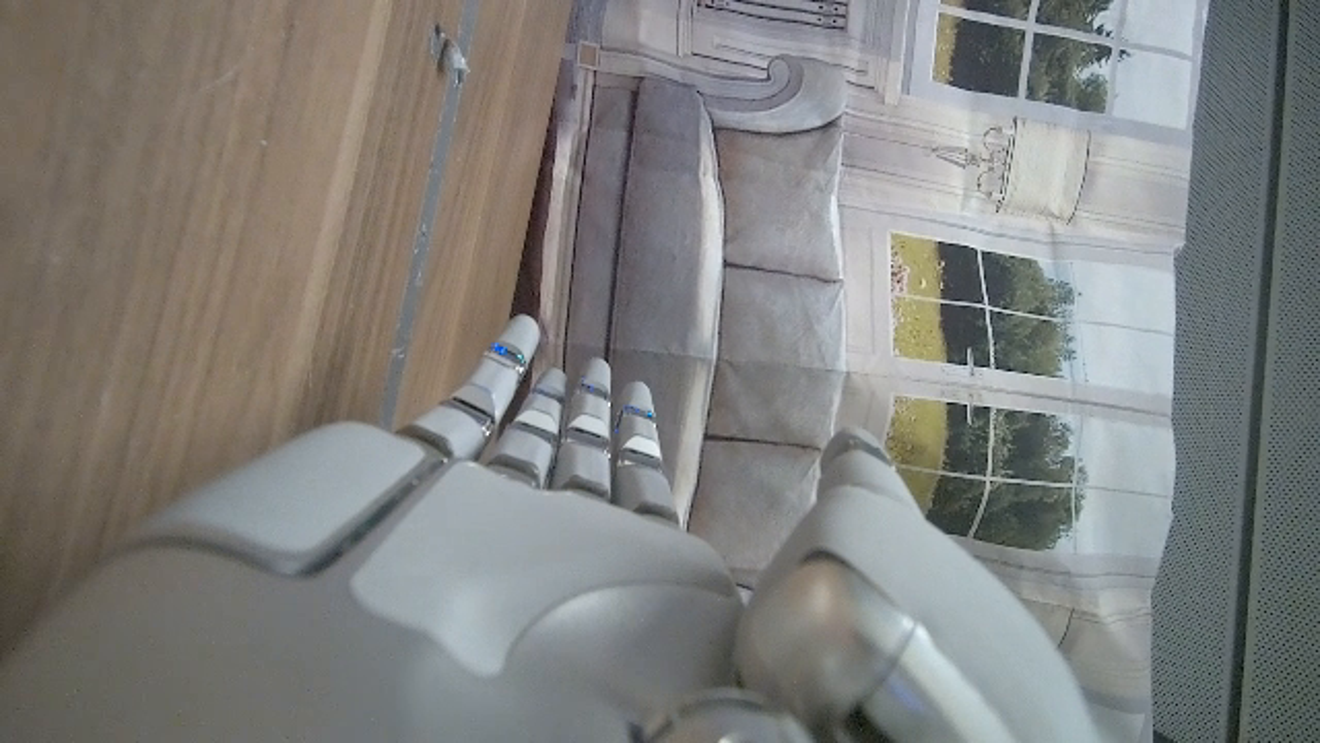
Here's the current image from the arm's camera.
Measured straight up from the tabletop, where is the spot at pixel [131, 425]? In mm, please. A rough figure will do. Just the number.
0

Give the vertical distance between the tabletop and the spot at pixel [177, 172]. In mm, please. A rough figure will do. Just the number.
0

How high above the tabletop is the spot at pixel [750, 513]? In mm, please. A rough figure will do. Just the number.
320

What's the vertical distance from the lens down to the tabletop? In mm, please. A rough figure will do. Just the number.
106

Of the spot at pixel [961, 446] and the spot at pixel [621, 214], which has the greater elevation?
spot at pixel [961, 446]

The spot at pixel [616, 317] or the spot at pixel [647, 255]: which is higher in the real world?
spot at pixel [647, 255]

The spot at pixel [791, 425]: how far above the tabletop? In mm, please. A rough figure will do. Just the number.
342

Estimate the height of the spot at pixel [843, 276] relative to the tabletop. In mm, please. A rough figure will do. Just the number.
374

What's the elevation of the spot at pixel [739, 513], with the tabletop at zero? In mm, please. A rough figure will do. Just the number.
308

